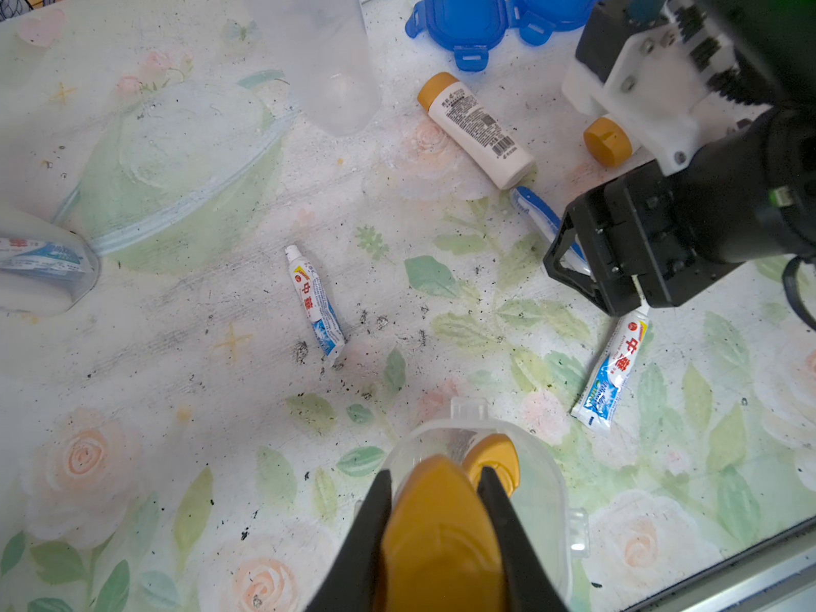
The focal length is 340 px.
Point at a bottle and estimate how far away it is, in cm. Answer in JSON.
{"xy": [439, 534], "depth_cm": 6.7}
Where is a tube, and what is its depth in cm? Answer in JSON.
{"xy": [314, 301], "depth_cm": 27.4}
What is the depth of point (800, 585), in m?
0.235
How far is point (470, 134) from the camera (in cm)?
29.7
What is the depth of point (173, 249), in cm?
30.9
